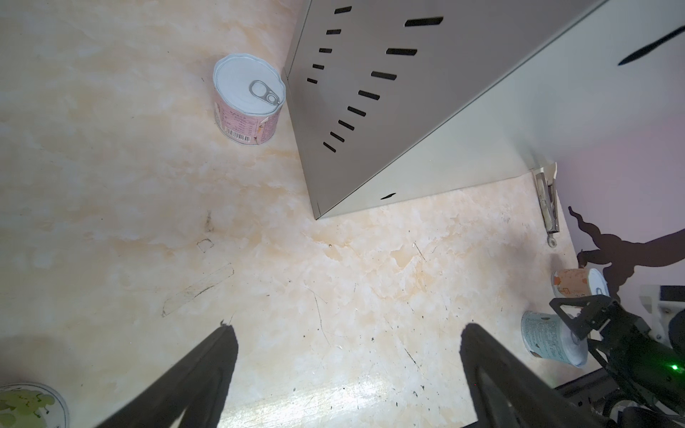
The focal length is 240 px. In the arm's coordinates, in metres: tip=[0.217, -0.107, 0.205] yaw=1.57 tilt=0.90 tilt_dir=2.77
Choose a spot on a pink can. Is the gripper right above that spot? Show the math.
Pink can: pixel (248, 83)
Spot straight below the gripper: (269, 314)
Gap right in the picture ≈ -0.054 m
Gap up in the picture ≈ 0.222 m
Picture right, in the arm's axes = (cos(yaw), sin(yaw)) = (cos(1.57), sin(1.57)) = (0.001, 1.000)
Picture up, in the arm's axes = (-sin(yaw), cos(yaw)) = (-1.000, 0.001)
Move = gap right × picture right + gap up × picture up = -0.054 × (0.001, 1.000) + 0.222 × (-1.000, 0.001) = (-0.222, -0.054) m
Goal = tip + move = (0.217, -0.107) + (-0.222, -0.054) = (-0.005, -0.161) m
Length of the move = √((-0.222)² + (-0.054)²) = 0.228 m
Lined up (within 0.02 m)? 0.228 ≥ 0.02, so no
